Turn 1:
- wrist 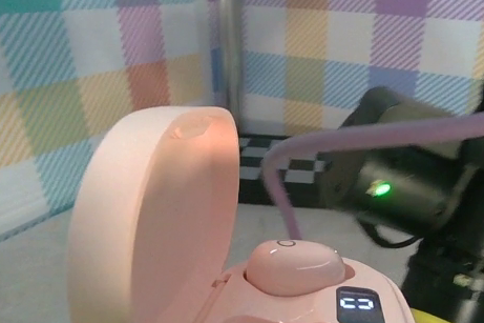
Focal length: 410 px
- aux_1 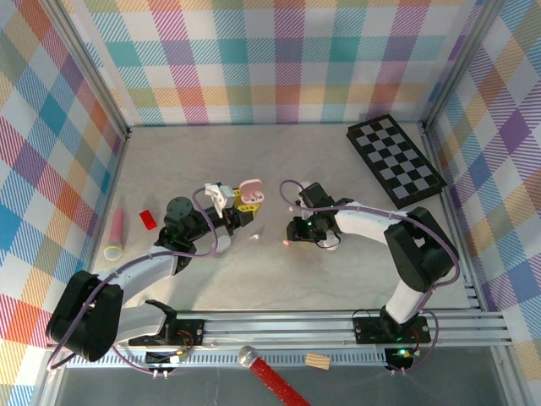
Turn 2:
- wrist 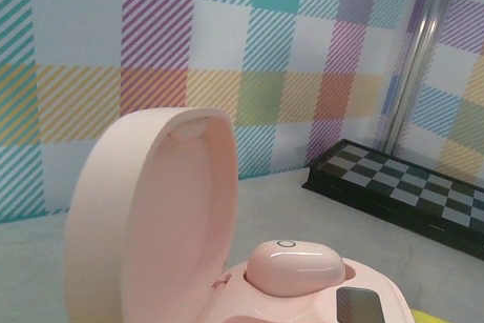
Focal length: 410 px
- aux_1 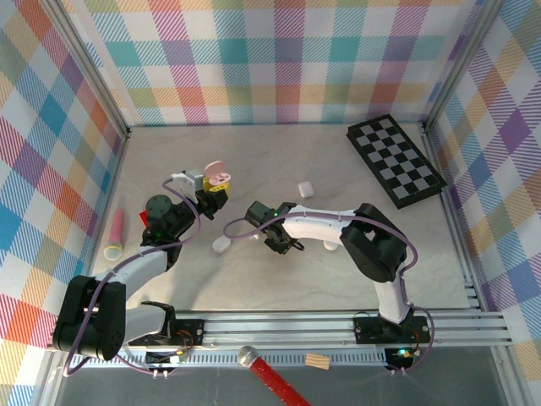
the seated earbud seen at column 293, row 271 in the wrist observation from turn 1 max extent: 0.021 m.
